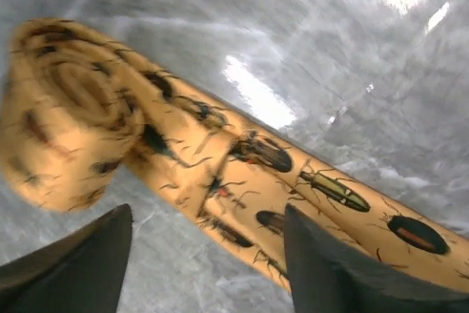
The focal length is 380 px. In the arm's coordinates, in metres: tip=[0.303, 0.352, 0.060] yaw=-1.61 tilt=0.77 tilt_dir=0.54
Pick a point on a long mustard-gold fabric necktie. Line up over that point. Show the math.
Long mustard-gold fabric necktie: pixel (90, 107)
Going straight down, the gripper lands at: (237, 193)
Gap right in the picture ~ -0.060 m
Gap up in the picture ~ 0.040 m
Picture right, in the arm's axes = (cos(yaw), sin(yaw)) = (cos(-1.61), sin(-1.61)) = (-0.039, -0.999)
Picture up, in the arm's axes = (-sin(yaw), cos(yaw)) = (0.999, -0.039)
Move = gap right * picture right + gap up * picture up = -0.060 * (-0.039, -0.999) + 0.040 * (0.999, -0.039) = (0.042, 0.058) m
New position = tip + move = (0.303, 0.352) + (0.042, 0.058) = (0.345, 0.410) m
Length of the move = sqrt(0.042**2 + 0.058**2) = 0.072 m
Lined up to begin with (within 0.02 m)? 0.072 >= 0.02, so no
